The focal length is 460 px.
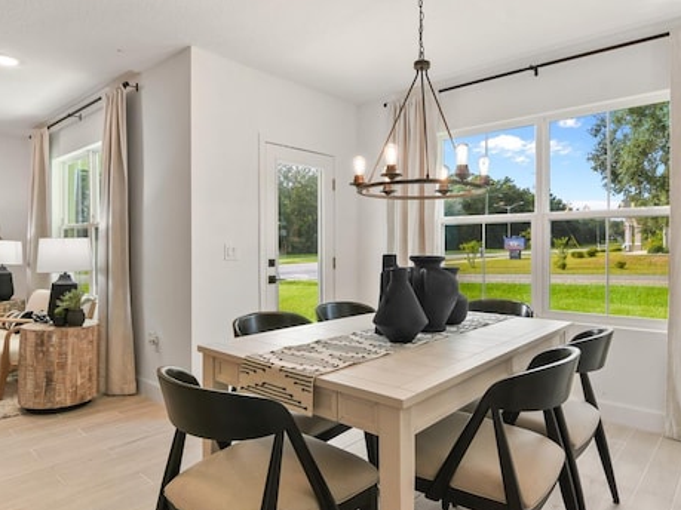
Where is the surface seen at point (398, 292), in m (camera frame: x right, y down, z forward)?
(0.25, 0.16, 1.95)

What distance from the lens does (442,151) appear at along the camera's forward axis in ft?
13.3

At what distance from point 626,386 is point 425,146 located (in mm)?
2344

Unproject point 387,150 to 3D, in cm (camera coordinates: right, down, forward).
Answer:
(23, -50, 223)

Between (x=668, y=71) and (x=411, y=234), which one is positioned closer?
(x=668, y=71)

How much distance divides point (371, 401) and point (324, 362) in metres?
0.35

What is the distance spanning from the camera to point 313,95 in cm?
427

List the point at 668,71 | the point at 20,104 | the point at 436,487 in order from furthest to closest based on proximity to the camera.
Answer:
the point at 20,104 > the point at 668,71 > the point at 436,487

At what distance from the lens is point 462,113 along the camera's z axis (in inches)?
153

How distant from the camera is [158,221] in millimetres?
3716

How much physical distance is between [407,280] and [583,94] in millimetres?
2320

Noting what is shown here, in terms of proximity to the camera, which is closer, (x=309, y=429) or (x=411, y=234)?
(x=309, y=429)

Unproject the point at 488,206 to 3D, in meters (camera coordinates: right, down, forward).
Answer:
(1.24, -0.40, 3.84)

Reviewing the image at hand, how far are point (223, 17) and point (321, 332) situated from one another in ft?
6.84

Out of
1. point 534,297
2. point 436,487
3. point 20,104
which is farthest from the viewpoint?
point 20,104

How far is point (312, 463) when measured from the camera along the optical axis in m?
1.30

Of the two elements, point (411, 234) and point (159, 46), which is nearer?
point (159, 46)

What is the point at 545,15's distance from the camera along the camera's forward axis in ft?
9.38

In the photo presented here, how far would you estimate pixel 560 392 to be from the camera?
1.51 m

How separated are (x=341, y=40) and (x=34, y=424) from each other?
337cm

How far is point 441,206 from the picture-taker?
4.12 m

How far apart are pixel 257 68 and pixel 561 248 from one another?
2.77 m

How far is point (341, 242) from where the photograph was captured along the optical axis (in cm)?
452
